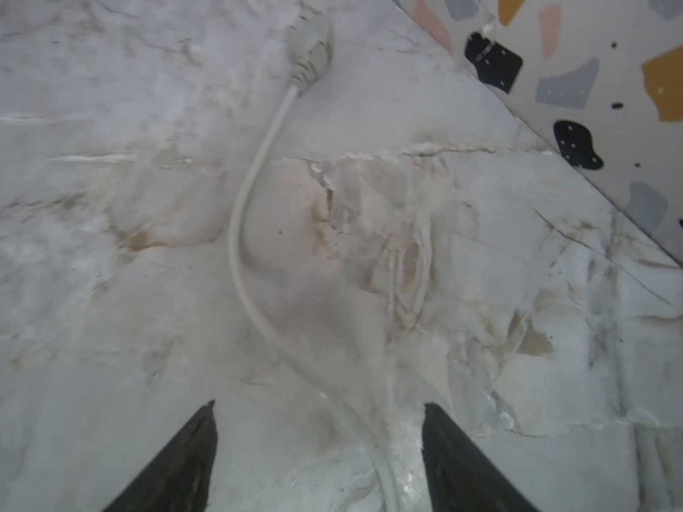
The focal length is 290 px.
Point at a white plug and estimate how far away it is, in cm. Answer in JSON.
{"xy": [301, 33], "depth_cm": 23.3}
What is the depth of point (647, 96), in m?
0.166
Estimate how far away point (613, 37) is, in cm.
16.6
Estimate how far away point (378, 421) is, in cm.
16.8
